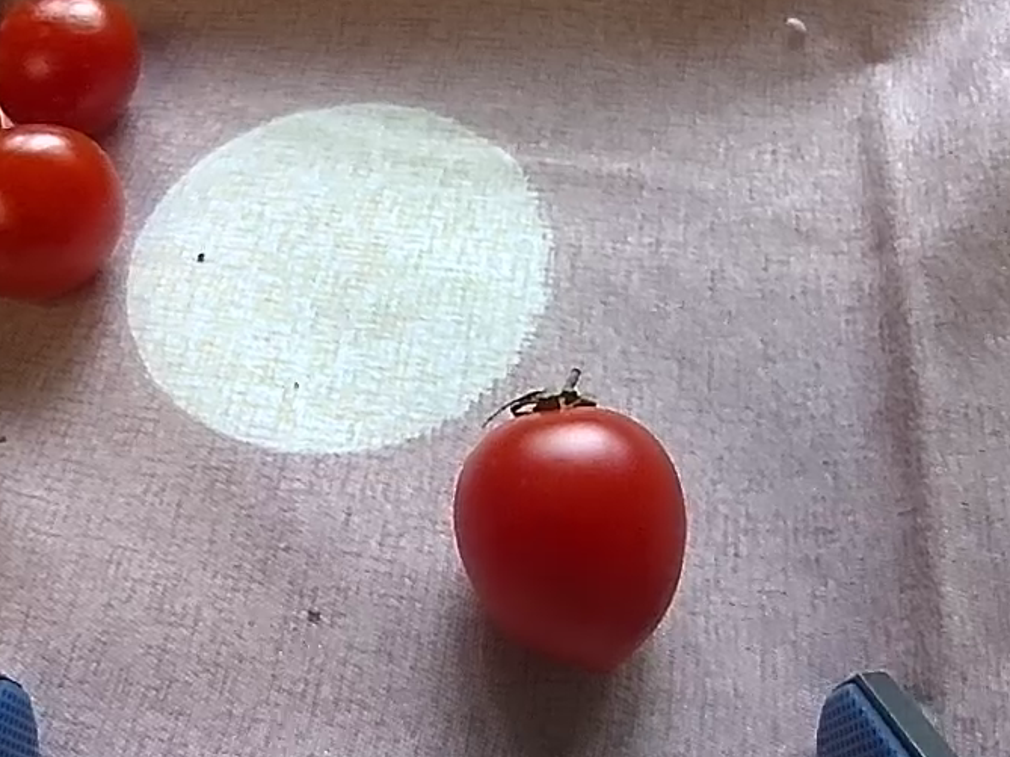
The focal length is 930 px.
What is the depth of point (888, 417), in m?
0.12
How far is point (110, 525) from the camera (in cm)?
12.2
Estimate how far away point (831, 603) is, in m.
0.11
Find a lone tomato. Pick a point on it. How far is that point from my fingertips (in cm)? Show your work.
Where the fingertips would meet: pixel (444, 670), depth: about 12.9 cm
Lone tomato: pixel (569, 534), depth: about 9.9 cm
Forward = object depth - fingertip depth = 9.9 - 12.9 = -3.0 cm
Right of the fingertips: about 1.3 cm
Down from the fingertips: about -2.3 cm
Total distance = sqrt(forward^2 + right^2 + down^2) = sqrt((-3.0)^2 + 1.3^2 + (-2.3)^2) = 4.0 cm
